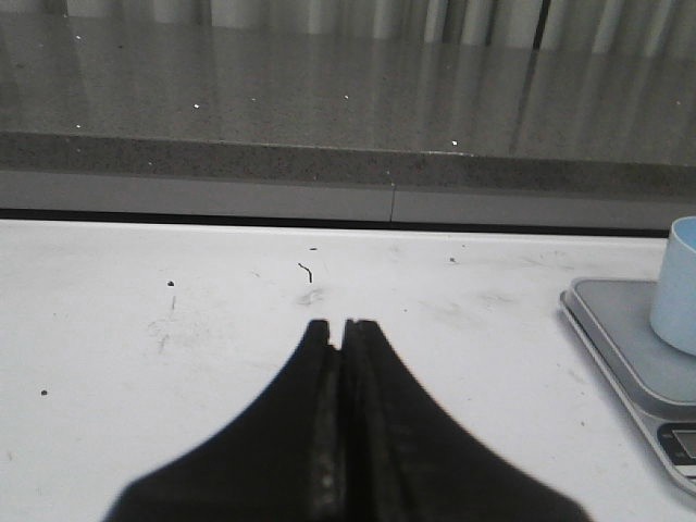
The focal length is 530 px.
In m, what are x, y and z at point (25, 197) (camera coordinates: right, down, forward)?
(-0.337, -0.041, 0.560)

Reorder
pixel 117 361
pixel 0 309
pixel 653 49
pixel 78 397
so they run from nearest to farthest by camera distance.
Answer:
1. pixel 78 397
2. pixel 117 361
3. pixel 0 309
4. pixel 653 49

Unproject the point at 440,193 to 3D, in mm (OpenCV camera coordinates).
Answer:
(102, -48, 591)

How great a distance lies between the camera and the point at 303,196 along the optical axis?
1.916 ft

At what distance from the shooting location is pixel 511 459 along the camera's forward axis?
0.346 meters

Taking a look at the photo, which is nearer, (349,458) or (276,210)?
(349,458)

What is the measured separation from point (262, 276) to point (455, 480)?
45.3 cm

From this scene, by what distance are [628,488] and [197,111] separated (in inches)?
21.19

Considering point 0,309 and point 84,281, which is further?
point 84,281

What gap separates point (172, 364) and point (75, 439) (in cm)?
8.0

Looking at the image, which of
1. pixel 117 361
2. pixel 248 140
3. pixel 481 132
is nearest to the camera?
pixel 117 361

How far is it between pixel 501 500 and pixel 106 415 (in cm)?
35.2

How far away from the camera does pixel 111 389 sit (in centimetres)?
37.1

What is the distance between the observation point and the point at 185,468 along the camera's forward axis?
0.063 m

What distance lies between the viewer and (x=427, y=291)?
19.90 inches

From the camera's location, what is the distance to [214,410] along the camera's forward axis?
362 millimetres

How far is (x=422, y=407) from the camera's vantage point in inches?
3.29

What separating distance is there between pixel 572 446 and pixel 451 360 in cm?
10.2

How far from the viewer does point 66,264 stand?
496mm

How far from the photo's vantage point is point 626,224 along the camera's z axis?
0.628 meters

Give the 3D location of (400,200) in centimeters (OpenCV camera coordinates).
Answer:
(5.8, -4.0, 59.5)

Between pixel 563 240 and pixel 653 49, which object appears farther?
pixel 653 49

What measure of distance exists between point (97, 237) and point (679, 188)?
62.8 centimetres
